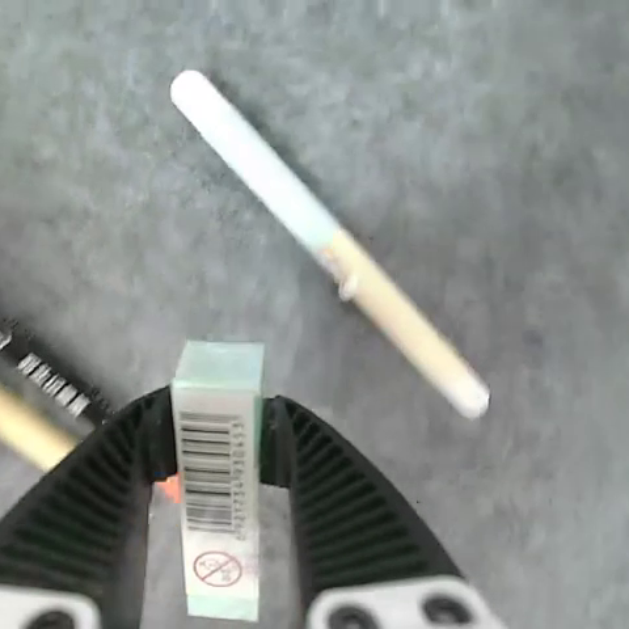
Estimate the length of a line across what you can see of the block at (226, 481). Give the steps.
True size: about 1.7 cm
Endpoints: (180, 481), (258, 482)
Apparent size = sqrt((258 - 180)^2 + (482 - 481)^2) = 78 px
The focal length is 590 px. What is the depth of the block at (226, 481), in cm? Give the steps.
Depth = focal length * true size / apparent size = 590 * 1.7 / 78 = 12.9 cm
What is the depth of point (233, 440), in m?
0.119
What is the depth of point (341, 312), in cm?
19.4
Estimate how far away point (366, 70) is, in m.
0.176
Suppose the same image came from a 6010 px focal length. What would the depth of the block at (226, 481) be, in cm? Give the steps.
Depth = focal length * true size / apparent size = 6010 * 1.7 / 78 = 131.0 cm
